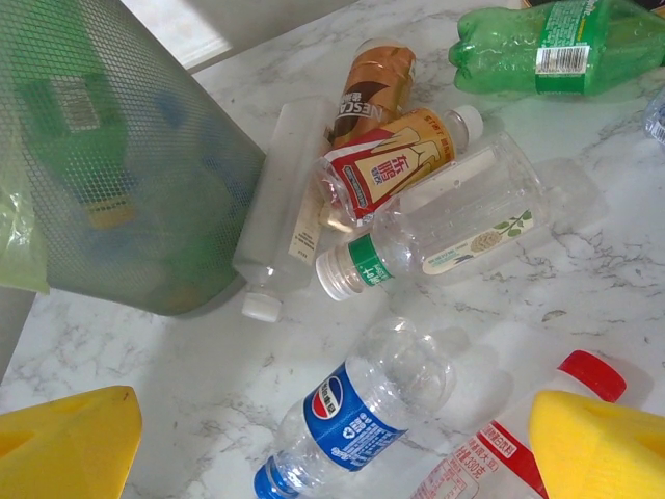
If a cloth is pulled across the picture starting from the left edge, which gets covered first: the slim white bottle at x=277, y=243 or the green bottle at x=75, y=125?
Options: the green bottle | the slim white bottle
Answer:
the green bottle
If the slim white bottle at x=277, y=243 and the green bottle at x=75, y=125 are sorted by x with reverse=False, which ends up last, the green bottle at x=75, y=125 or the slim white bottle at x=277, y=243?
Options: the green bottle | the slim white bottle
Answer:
the slim white bottle
